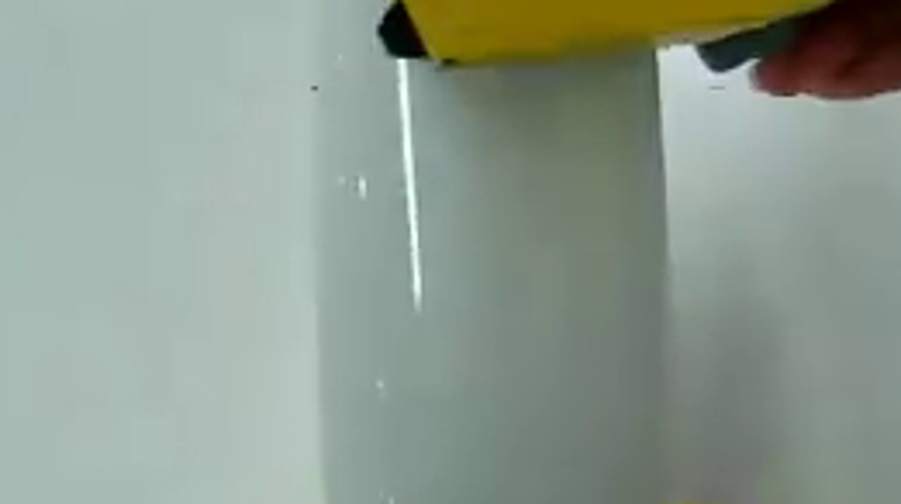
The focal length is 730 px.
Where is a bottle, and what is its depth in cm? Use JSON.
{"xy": [495, 319], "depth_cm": 7.2}
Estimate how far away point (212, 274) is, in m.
0.185
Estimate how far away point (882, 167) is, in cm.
22.4
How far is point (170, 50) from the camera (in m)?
0.306
